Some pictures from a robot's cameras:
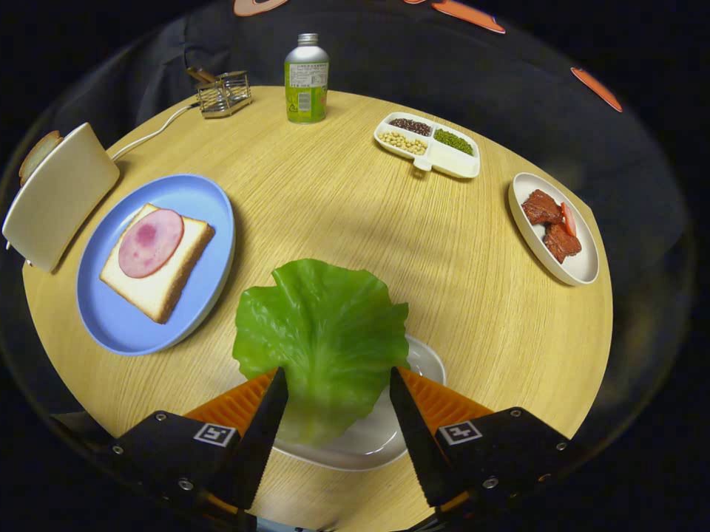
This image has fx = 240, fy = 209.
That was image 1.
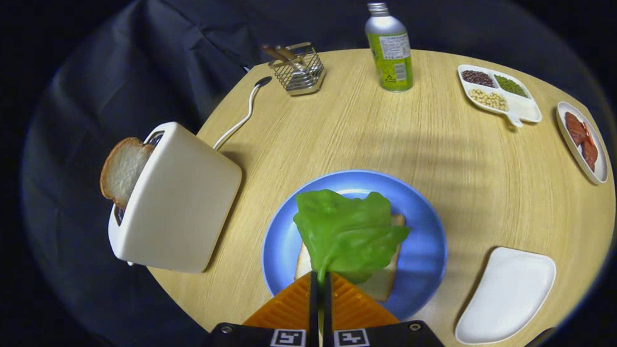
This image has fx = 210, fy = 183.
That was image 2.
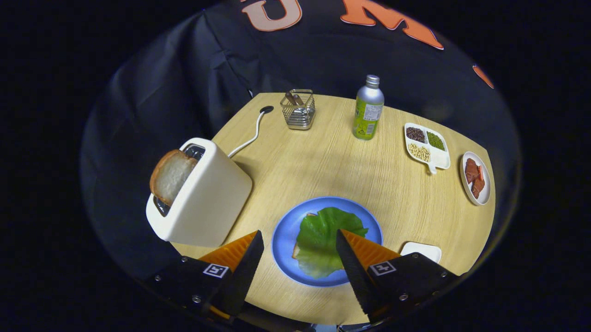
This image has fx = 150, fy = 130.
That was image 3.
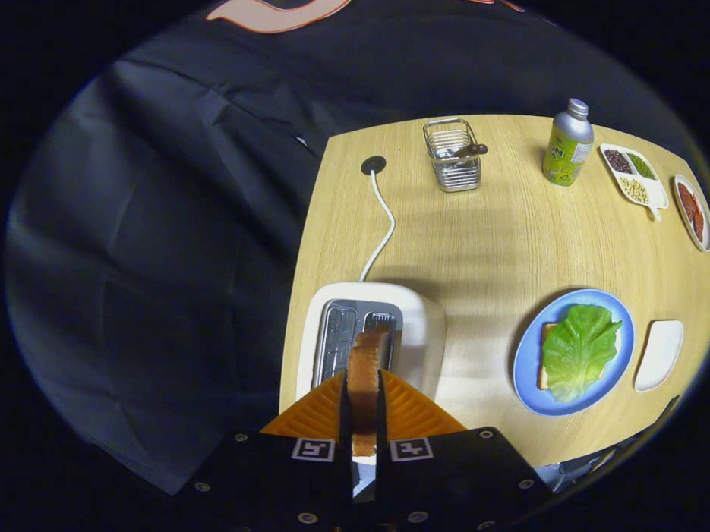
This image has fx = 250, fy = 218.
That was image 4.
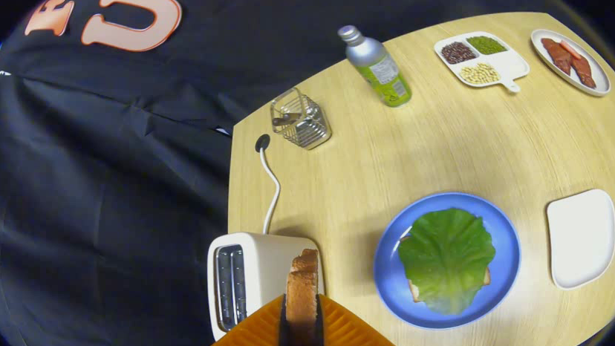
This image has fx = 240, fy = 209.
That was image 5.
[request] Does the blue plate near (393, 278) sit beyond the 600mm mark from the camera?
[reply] no
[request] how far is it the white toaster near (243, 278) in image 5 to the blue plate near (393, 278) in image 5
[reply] About 211mm, straight-line.
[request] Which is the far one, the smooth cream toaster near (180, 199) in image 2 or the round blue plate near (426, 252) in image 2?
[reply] The smooth cream toaster.
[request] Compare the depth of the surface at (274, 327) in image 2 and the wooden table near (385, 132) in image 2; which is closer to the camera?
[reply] The surface at (274, 327) in image 2, by the look of it.
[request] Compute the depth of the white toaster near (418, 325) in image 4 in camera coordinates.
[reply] Close to 191mm.
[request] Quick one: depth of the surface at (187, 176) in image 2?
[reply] Roughly 240mm from the viewpoint.
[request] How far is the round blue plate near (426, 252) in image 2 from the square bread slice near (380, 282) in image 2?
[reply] Somewhere around 60mm.
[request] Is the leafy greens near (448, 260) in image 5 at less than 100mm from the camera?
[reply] no
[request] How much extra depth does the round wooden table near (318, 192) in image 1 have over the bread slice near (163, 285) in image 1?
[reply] 90mm, approximately.
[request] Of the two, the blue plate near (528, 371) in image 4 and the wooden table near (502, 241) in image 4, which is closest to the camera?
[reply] The blue plate, I think.
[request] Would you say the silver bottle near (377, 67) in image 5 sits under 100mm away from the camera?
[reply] no
